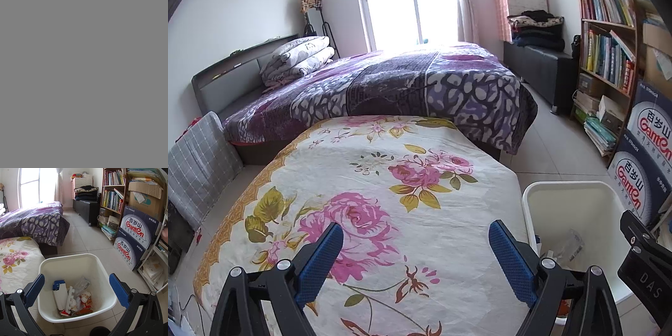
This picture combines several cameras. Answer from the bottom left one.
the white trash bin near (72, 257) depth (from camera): 308 mm
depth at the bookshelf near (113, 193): 733 mm
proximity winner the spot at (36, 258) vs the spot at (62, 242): The spot at (36, 258)
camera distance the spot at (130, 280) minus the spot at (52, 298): 236 mm
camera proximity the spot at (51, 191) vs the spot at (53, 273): The spot at (53, 273)
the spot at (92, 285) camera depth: 362 mm
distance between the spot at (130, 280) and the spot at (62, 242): 627 mm
